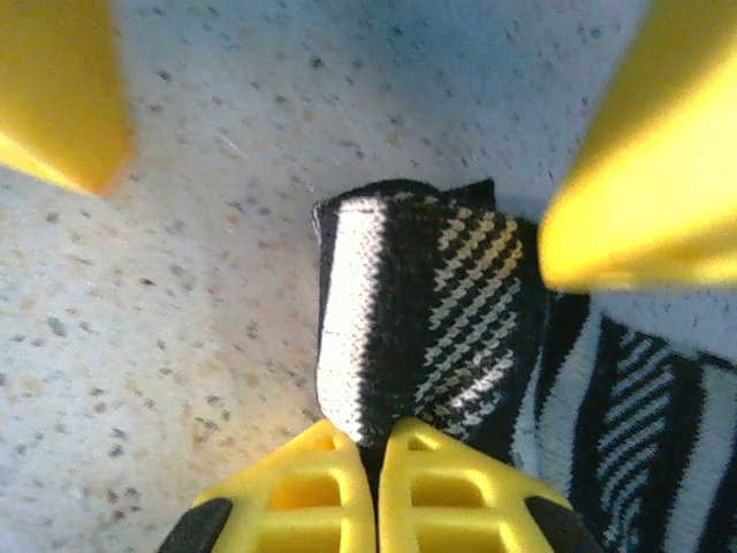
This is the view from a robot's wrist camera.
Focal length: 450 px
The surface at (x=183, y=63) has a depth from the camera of 5 inches.
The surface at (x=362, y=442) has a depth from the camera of 3 inches.
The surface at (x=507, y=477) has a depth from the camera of 3 inches.
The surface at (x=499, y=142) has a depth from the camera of 5 inches.
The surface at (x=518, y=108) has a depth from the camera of 6 inches.
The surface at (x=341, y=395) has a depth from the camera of 3 inches.
